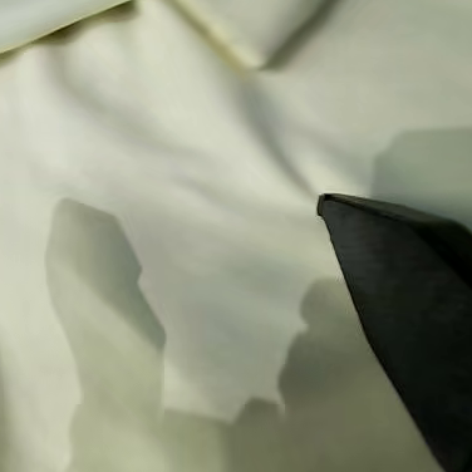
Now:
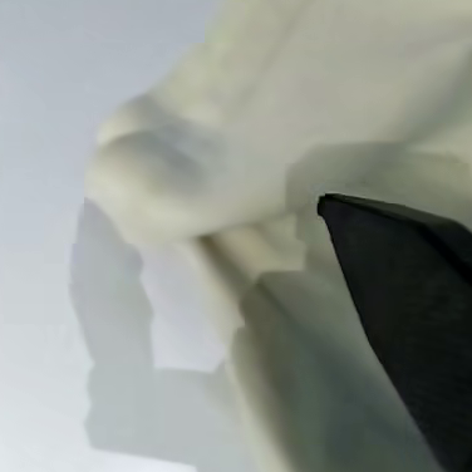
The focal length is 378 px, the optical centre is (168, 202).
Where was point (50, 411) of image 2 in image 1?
out of view
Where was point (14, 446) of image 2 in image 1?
out of view
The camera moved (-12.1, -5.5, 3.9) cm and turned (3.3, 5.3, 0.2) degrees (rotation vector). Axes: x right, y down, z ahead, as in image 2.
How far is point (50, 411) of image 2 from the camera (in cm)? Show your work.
Same point in image 1: out of view, so can't triangulate
Depth ≈ 13.7 cm
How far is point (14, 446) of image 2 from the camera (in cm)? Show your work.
Same point in image 1: out of view, so can't triangulate
Depth ≈ 13.6 cm
